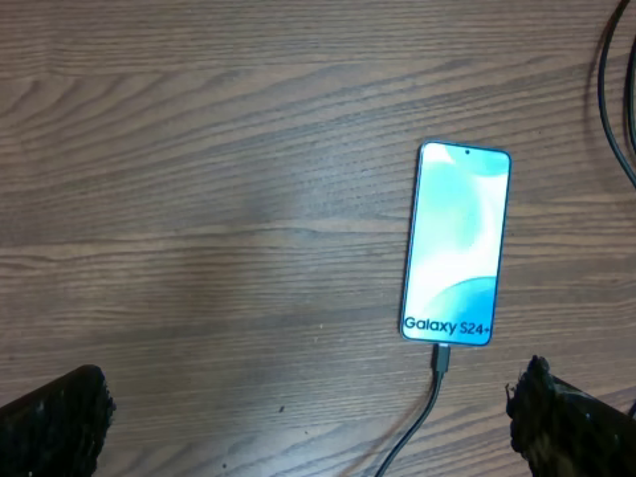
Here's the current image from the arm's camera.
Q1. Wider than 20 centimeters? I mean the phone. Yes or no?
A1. No

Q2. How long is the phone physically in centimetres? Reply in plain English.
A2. 16 centimeters, roughly.

